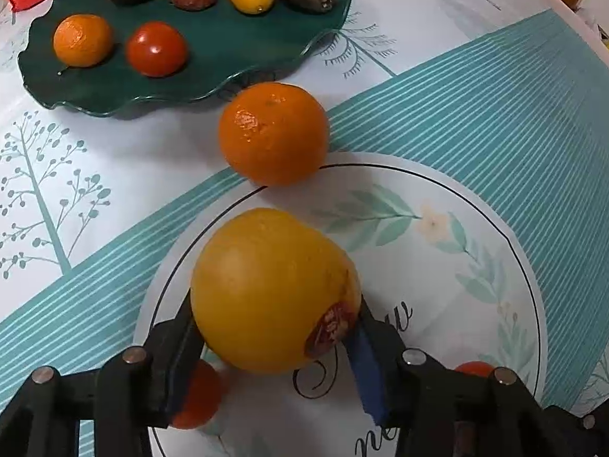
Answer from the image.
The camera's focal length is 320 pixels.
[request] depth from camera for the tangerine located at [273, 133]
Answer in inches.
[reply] approximately 4.6 in
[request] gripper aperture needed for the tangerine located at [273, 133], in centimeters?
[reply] approximately 4.5 cm
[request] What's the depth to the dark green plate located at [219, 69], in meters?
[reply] approximately 0.158 m
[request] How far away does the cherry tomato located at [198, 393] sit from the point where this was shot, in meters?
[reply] approximately 0.094 m
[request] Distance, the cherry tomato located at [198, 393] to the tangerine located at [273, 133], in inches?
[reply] approximately 3.8 in
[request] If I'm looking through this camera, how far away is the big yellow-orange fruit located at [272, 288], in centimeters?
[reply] approximately 8.1 cm
